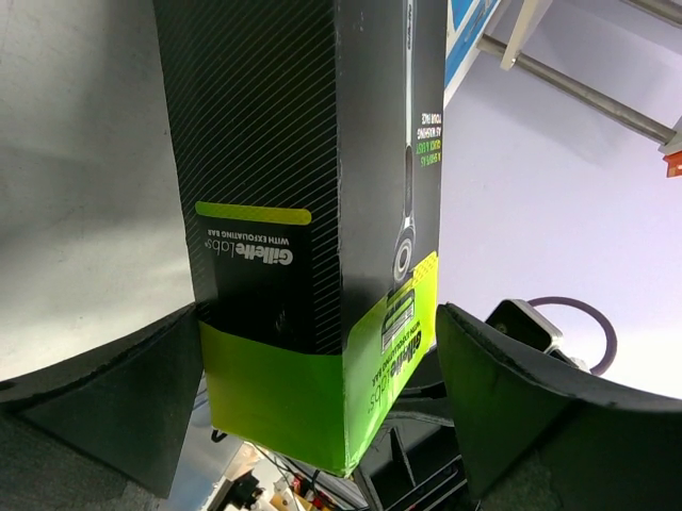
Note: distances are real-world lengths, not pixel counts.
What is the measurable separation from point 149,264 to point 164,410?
0.123 meters

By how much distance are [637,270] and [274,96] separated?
889 millimetres

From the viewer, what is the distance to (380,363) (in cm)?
13.8

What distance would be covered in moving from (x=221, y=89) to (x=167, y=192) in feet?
0.344

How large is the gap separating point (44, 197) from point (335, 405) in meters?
0.115

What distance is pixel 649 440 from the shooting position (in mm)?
49

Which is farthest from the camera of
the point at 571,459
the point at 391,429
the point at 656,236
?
the point at 656,236

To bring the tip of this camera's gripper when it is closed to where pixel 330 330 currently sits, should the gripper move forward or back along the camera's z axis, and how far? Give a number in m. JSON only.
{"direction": "back", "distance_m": 0.040}

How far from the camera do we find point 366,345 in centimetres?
12.5

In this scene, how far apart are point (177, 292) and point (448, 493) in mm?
196

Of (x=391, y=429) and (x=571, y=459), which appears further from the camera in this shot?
(x=391, y=429)

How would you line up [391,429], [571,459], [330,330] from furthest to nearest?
[391,429] > [330,330] > [571,459]

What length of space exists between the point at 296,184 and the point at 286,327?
3.9 cm

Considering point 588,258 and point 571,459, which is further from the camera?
point 588,258

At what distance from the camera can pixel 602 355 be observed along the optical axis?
2.604 feet

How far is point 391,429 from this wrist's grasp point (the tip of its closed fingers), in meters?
0.081

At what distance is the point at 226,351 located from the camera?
12.9cm

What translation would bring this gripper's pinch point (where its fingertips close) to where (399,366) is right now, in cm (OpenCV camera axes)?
(2.7, 2.2, 0.6)

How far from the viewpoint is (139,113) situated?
0.152 m

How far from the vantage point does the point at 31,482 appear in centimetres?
6.3

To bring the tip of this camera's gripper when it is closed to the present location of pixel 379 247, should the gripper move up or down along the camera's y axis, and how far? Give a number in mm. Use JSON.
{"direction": "up", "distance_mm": 21}

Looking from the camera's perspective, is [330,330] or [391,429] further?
[391,429]

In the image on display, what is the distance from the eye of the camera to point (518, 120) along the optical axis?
31.66 inches

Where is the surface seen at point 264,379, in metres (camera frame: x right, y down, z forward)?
(-0.022, 0.036, 0.125)

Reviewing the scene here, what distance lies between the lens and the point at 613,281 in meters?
0.783

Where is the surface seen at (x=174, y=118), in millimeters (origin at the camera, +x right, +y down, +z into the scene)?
(-44, -38, 111)

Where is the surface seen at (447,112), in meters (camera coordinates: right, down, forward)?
(0.215, -0.294, 0.830)
